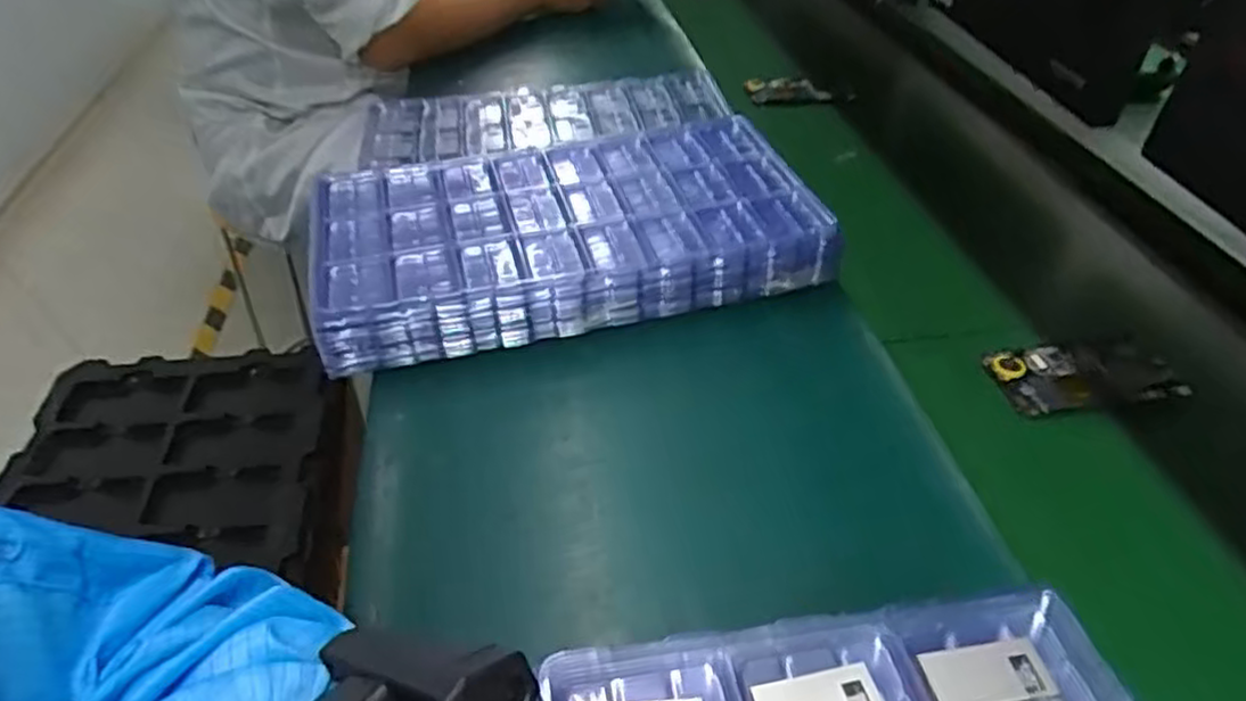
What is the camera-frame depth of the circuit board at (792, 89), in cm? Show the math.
Opposite edges: (748, 96), (854, 94)
Actual span parallel to the image plane: about 12.5 cm
Span in the image = sqrt((854 - 748)^2 + (96 - 94)^2) = 106 px
Focal length: about 810 px
Distance from the camera = focal length * actual span / span in the image = 810 * 12.5 / 106 = 95.5 cm
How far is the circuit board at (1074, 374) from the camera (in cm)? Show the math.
Opposite edges: (982, 359), (1191, 393)
Actual span parallel to the image plane: about 14.8 cm
Span in the image = sqrt((1191 - 982)^2 + (393 - 359)^2) = 212 px
Distance from the camera = focal length * actual span / span in the image = 810 * 14.8 / 212 = 56.5 cm
